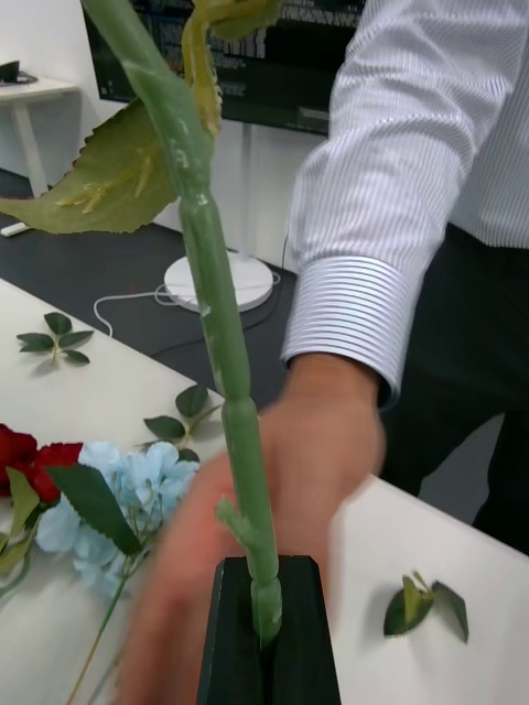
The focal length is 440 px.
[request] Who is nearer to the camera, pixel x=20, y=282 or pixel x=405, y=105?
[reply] pixel x=405, y=105
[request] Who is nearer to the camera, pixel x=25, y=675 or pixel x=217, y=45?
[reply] pixel x=25, y=675
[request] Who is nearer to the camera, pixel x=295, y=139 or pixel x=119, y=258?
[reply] pixel x=295, y=139
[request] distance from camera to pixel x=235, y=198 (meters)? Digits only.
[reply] 2.24
